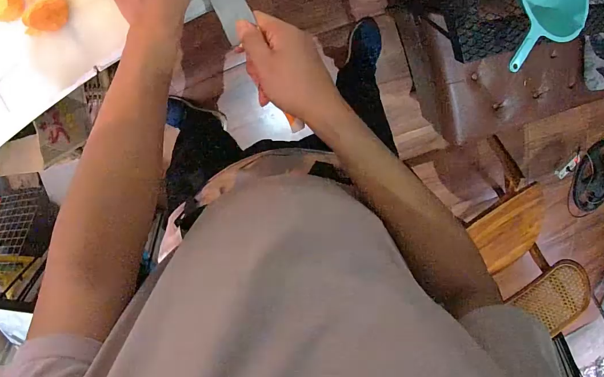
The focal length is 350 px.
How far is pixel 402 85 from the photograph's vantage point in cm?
123.0

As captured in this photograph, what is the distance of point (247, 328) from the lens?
0.665ft

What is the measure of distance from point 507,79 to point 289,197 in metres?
0.89

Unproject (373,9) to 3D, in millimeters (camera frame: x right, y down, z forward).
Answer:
(285, -626, 1111)

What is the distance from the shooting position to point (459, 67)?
87.4 centimetres

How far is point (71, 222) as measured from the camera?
0.24 meters

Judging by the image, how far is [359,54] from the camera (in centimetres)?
117.8

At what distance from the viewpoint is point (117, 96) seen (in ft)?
0.91

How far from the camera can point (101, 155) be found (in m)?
0.27

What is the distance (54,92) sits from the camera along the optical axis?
0.36 meters

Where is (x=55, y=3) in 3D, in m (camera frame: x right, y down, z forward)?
(-0.259, -0.224, 0.284)

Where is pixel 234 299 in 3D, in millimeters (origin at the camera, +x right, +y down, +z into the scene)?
(-42, 72, 217)

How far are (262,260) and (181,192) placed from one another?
403mm

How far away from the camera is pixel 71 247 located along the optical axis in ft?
0.76
